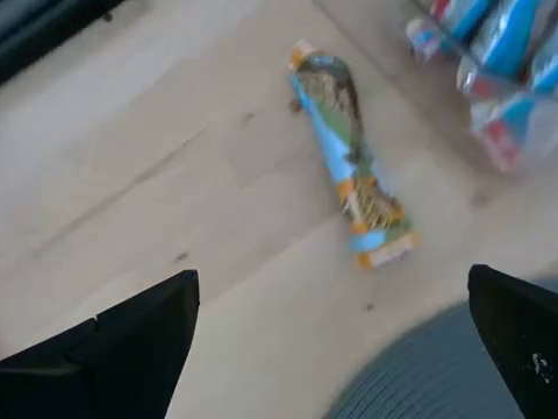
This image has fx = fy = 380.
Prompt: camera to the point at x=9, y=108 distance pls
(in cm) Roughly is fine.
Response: 27 centimetres.

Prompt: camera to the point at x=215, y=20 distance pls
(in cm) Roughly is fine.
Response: 26 centimetres.

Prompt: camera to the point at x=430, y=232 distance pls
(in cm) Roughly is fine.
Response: 22 centimetres.

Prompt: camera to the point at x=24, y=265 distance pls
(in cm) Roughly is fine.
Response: 25 centimetres.

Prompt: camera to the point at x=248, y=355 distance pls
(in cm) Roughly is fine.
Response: 23 centimetres.

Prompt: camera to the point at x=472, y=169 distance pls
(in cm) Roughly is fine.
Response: 22 centimetres.

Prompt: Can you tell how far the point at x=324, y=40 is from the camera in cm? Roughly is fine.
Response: 25 centimetres.

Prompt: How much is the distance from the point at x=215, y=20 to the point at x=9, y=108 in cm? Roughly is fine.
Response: 16 centimetres.

